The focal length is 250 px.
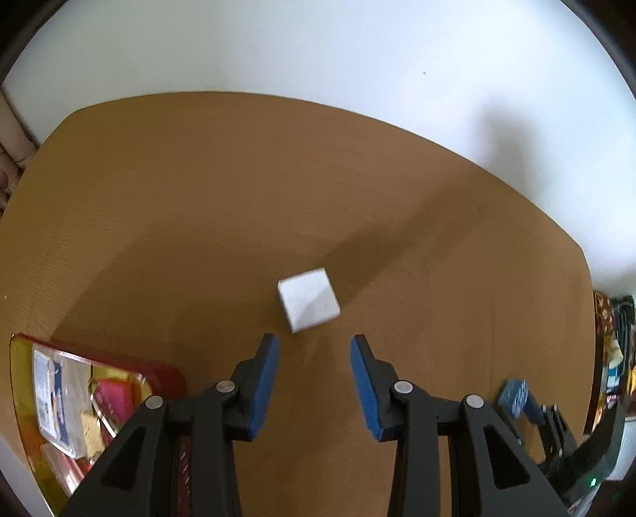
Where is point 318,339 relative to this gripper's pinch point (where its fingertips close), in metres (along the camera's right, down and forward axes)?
(0.004, 0.019, 0.058)

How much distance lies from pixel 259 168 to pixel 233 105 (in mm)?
127

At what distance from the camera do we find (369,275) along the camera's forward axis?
0.215 metres

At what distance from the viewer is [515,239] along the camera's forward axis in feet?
0.915

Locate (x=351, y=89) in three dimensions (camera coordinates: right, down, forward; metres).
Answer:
(0.051, -0.244, 0.259)

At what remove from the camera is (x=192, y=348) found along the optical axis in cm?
16.6

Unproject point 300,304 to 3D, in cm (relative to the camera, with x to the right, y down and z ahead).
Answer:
(-0.9, 2.1, 16.0)

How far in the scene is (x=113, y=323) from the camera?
15.5 centimetres

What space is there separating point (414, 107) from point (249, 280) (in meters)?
0.304

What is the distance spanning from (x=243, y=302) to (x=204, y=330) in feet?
0.127

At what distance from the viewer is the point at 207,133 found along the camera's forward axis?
236mm

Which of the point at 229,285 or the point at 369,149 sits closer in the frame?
the point at 229,285

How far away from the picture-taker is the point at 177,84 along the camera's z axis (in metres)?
0.249

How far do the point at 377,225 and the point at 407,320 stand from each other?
95mm

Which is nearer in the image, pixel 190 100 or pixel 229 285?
pixel 229 285

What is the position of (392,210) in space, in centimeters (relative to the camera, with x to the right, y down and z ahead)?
(8.0, -6.3, 23.8)

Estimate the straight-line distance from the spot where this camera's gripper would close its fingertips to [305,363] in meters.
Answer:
0.061

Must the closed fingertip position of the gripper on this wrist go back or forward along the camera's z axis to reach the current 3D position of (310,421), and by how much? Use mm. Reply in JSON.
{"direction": "forward", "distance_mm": 35}

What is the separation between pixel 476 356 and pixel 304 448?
0.202 m

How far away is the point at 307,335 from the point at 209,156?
208 millimetres

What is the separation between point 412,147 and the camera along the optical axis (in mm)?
272

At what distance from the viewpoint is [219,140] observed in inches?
9.25

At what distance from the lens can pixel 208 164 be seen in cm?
22.2

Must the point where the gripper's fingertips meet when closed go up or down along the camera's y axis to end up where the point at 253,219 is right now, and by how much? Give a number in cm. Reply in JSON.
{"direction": "up", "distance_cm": 8.1}
